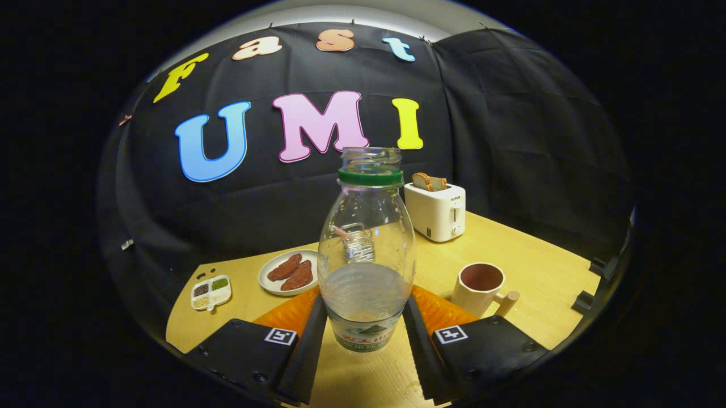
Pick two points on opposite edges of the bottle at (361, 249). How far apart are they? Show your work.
Real size ≈ 5.4 cm
Edge pixels: (318, 249), (414, 249)
Size in pixels = 414 - 318 = 96 px
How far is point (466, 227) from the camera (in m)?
0.626
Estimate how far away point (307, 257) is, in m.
0.553
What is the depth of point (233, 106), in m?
0.468
